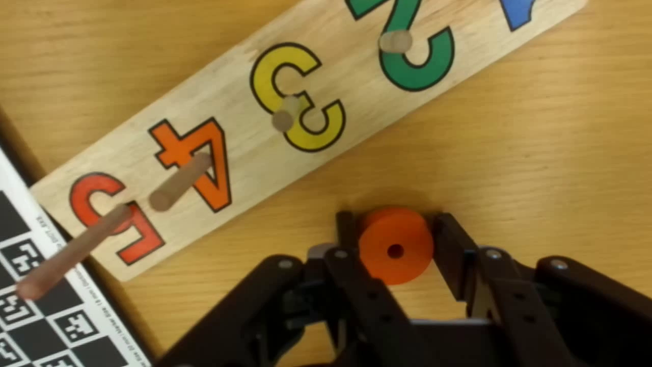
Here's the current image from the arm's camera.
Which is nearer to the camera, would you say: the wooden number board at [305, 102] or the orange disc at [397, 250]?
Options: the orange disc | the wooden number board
the wooden number board
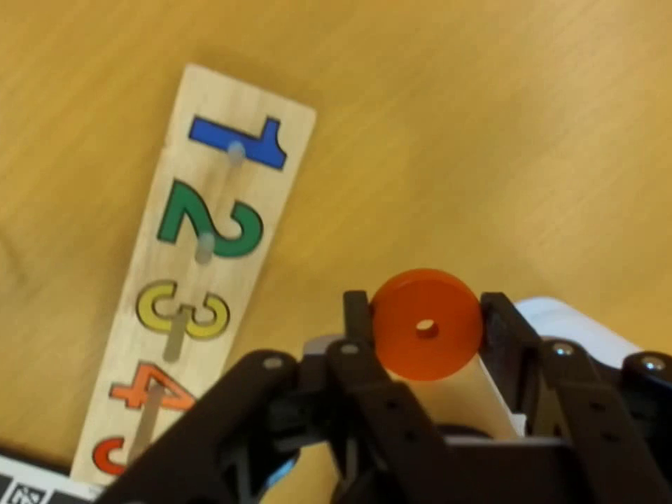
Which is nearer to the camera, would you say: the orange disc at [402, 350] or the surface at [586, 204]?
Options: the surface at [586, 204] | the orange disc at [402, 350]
the orange disc at [402, 350]
